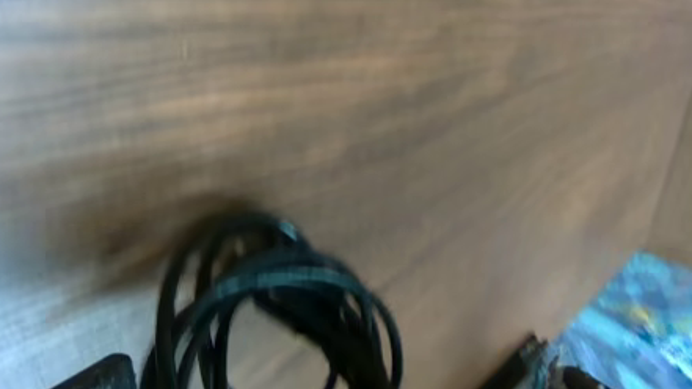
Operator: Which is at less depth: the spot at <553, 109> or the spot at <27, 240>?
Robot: Should be the spot at <27, 240>.
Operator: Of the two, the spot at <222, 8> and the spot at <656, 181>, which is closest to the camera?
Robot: I'd say the spot at <222, 8>.
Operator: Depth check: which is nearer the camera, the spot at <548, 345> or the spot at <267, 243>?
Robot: The spot at <267, 243>, I think.
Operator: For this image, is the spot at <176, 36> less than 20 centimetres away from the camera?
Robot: Yes
